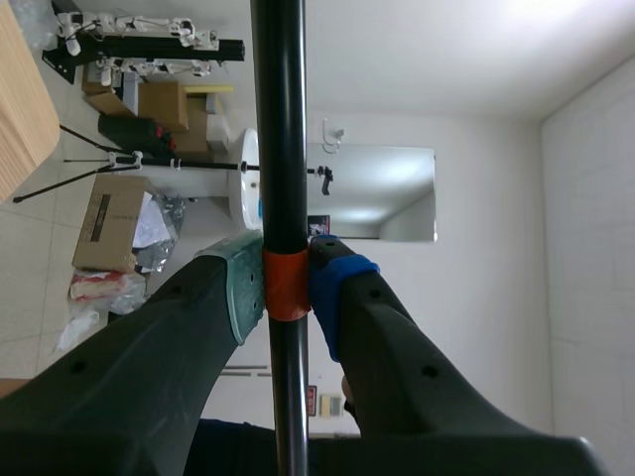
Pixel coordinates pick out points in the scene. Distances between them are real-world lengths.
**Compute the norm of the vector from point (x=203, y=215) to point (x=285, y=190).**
2.33m.

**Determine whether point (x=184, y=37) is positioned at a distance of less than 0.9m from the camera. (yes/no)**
No.

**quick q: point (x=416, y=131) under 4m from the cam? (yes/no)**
Yes.

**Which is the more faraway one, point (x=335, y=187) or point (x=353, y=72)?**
Point (x=335, y=187).

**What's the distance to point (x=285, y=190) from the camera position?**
0.10m.

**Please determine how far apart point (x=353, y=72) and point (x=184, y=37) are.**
0.88m.

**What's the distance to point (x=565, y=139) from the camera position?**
2.21m.

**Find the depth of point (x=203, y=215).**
2.32m.

